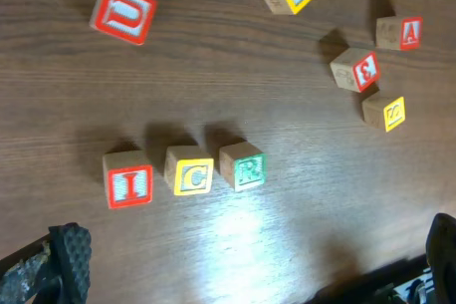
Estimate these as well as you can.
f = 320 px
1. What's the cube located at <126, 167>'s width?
About 3 centimeters
